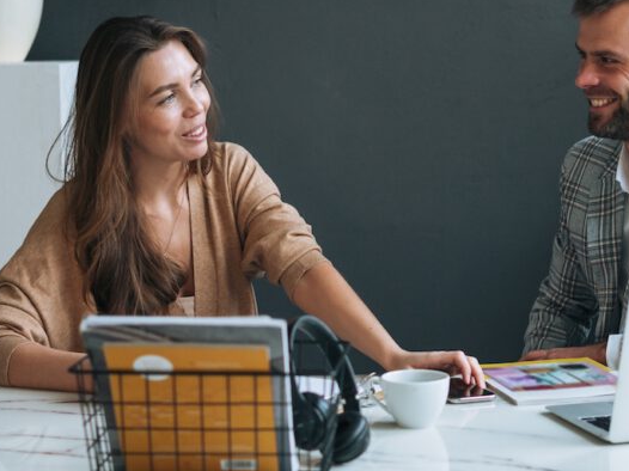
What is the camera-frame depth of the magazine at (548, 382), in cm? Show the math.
Opposite edges: (486, 385), (616, 377)
Physical size parallel to the image plane: about 20.8 cm
Size in pixels = sqrt((616 - 486)^2 + (385 - 377)^2) = 130 px
Focal length: about 1170 px
Depth = focal length * physical size / size in pixels = 1170 * 20.8 / 130 = 187.2 cm
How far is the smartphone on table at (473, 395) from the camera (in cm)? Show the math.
Opposite edges: (449, 390), (495, 397)
Physical size parallel to the image plane: about 7.2 cm
Size in pixels = sqrt((495 - 449)^2 + (397 - 390)^2) = 47 px
Depth = focal length * physical size / size in pixels = 1170 * 7.2 / 47 = 179.2 cm
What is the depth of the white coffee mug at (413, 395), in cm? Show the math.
Opposite edges: (378, 386), (449, 386)
Physical size parallel to the image plane: about 10.0 cm
Size in pixels = 449 - 378 = 71 px
Depth = focal length * physical size / size in pixels = 1170 * 10.0 / 71 = 164.8 cm
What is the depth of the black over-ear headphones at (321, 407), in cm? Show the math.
Opposite edges: (318, 319), (337, 465)
Physical size parallel to the image plane: about 18.8 cm
Size in pixels = sqrt((337 - 318)^2 + (465 - 319)^2) = 147 px
Depth = focal length * physical size / size in pixels = 1170 * 18.8 / 147 = 149.6 cm
